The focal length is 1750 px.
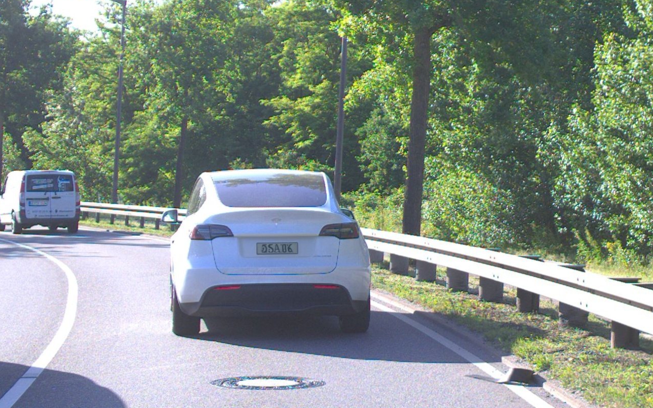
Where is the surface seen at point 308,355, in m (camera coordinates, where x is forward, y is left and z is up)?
(15.18, 0.16, -1.31)

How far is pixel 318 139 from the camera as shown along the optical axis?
75551 millimetres

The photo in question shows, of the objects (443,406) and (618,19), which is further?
(618,19)

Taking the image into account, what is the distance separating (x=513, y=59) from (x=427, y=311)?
27.1 feet

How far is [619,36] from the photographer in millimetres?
38347

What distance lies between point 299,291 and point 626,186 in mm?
17292

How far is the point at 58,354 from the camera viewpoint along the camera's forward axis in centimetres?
1524

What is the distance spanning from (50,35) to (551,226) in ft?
129

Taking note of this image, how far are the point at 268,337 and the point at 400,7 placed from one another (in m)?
10.2

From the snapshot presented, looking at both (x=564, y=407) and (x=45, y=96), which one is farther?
(x=45, y=96)

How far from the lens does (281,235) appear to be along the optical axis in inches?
623

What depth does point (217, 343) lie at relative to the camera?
1633 centimetres

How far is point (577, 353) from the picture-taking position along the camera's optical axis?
1405 cm

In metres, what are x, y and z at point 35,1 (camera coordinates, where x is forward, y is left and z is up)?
(73.28, 12.14, 8.40)

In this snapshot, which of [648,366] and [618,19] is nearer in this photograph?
[648,366]

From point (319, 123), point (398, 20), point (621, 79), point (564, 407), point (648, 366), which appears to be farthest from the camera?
point (319, 123)

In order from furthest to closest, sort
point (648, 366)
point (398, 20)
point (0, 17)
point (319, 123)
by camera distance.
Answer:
point (319, 123)
point (0, 17)
point (398, 20)
point (648, 366)

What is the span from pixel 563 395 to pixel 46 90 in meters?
62.7

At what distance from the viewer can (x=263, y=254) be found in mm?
15641

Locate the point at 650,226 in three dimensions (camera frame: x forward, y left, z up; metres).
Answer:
(34.56, -6.44, -0.45)

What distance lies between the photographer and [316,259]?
52.0ft

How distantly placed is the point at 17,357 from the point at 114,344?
4.58 ft

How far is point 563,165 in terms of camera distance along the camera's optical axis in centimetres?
3979
